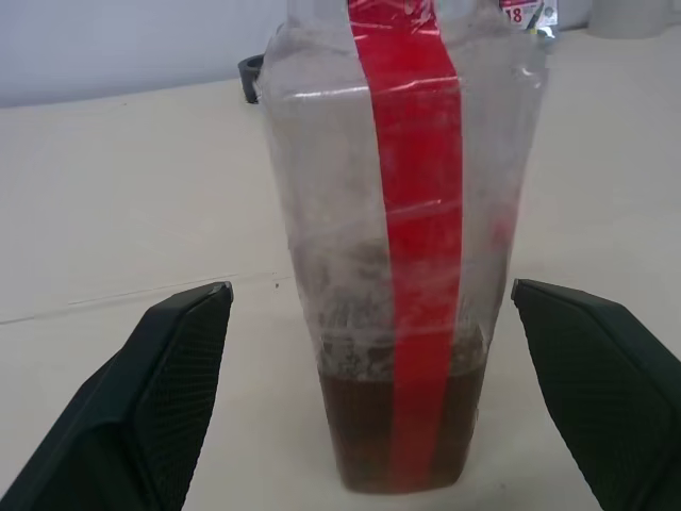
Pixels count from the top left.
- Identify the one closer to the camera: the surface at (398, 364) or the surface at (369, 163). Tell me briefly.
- The surface at (369, 163).
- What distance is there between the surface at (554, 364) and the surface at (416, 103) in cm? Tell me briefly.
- Around 5.9 cm.
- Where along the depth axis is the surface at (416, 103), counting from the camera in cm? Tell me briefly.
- The depth is 6.9 cm.
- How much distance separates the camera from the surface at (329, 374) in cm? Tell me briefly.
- Roughly 10.8 cm from the viewpoint.
